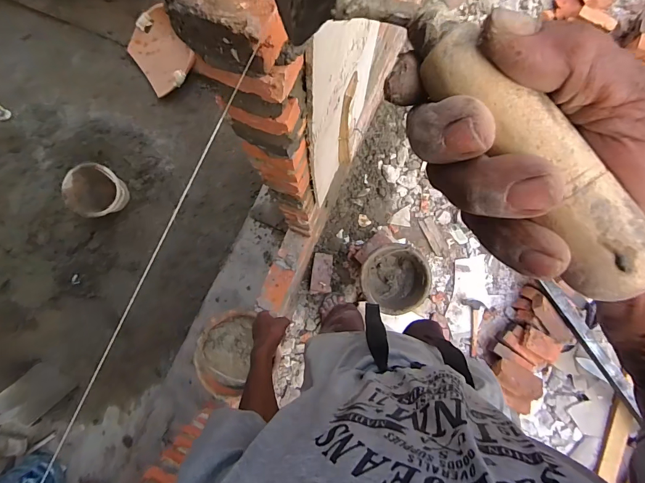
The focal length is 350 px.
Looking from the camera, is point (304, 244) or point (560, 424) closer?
point (304, 244)

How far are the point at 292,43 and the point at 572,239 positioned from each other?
0.231 meters

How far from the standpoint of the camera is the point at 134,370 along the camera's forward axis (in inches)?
80.10

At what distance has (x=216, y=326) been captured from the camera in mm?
1067

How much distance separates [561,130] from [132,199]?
2.304 m

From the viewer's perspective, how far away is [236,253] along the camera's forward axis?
1988mm

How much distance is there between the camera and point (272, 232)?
2004mm

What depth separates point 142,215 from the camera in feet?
7.225

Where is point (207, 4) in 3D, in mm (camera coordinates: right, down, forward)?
(-73, -150, 224)

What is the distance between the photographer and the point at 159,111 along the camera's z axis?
221.4cm

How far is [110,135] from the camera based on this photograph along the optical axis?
6.559 ft

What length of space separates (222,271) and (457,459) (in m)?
1.875

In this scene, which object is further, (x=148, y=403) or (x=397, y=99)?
(x=148, y=403)

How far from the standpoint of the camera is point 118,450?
6.543 feet

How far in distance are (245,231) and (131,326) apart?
87.6 cm

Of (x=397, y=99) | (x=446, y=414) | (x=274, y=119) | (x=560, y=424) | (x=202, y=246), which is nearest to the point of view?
(x=397, y=99)

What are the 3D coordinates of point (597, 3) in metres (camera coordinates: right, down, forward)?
(1.252, -1.084, 1.611)

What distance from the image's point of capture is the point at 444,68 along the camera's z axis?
130mm

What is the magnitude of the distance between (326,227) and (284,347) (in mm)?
533

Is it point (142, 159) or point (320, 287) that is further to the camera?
point (142, 159)

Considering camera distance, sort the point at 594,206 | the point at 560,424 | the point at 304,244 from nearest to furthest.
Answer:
the point at 594,206 < the point at 304,244 < the point at 560,424

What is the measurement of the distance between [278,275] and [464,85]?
3.724 ft

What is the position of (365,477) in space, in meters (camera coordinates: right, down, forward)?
(0.028, 0.154, 0.230)
